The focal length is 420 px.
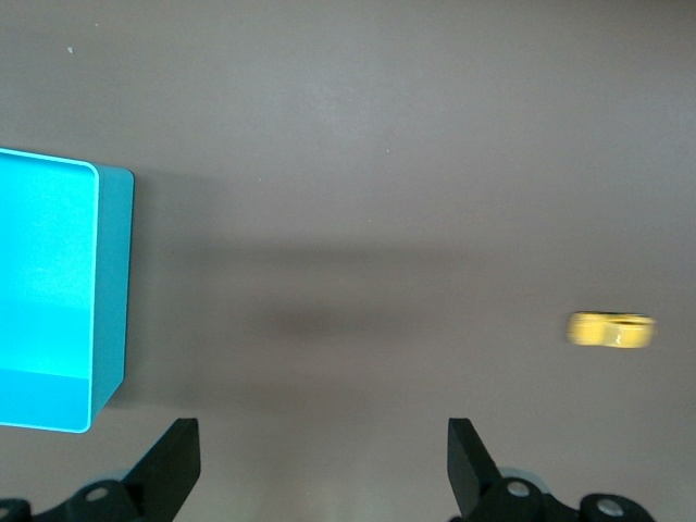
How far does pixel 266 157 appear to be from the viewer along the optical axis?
0.532 metres

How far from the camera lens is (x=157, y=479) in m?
0.118

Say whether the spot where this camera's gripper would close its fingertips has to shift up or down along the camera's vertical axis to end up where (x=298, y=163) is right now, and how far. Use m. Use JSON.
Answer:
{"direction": "up", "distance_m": 0.192}

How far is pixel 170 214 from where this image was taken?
545mm

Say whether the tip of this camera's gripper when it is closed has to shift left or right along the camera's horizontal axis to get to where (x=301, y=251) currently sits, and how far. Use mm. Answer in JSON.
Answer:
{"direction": "left", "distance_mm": 56}

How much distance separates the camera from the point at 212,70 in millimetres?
506

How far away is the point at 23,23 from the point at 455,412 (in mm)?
746

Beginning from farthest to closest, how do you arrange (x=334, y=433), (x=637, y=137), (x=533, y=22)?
(x=334, y=433) → (x=637, y=137) → (x=533, y=22)

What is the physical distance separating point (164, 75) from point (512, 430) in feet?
2.253

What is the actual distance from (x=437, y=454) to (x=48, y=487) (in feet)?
1.953

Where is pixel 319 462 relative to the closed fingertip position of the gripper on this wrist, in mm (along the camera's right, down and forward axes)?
(-39, 239, 477)

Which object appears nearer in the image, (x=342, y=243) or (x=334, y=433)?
(x=342, y=243)

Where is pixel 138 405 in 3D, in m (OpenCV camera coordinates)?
(-0.310, 0.203, 0.609)

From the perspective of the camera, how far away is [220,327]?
58.4cm

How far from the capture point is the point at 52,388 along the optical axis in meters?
0.565

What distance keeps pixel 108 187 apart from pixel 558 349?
24.59 inches

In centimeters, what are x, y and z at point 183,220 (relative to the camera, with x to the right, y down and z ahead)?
(-21.9, -5.9, 54.7)

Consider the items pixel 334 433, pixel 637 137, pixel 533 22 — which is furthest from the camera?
pixel 334 433

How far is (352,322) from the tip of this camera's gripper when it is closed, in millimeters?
425

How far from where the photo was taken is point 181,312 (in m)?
0.577

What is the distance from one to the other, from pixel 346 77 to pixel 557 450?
24.73 inches

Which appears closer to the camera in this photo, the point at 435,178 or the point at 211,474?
the point at 435,178

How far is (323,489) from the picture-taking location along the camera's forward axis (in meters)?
0.654

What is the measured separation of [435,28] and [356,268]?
1.019ft

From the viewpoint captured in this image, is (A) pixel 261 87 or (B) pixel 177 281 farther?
(B) pixel 177 281

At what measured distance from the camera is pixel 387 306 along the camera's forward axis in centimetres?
58.5

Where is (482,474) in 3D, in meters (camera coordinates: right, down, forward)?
(0.036, 0.057, 0.114)
